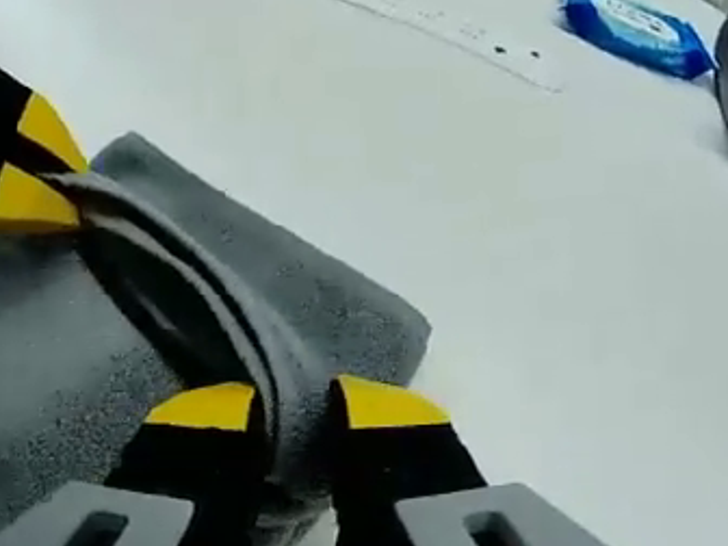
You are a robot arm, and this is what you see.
(1) What's the 3D distance the white oval table seen at (542,235) to the blue flat wipes packet seen at (633,29), in metres? Leave out the unit.
Solution: 0.302
(2) What's the 3D distance the spot at (94,3) to the spot at (594,107), in metres? Leave out the unit.
Solution: 0.468
(3) What's the 3D distance the spot at (87,406) to the spot at (79,391), in metres? Leave out the unit.
Solution: 0.007
(4) What's the 3D distance the spot at (358,113) to the spot at (61,150), in metres? Leave out the unit.
Solution: 0.177
(5) How much further away from here is the blue flat wipes packet seen at (633,29) than the spot at (358,113), in metres? Leave out the unit.
Solution: 0.085
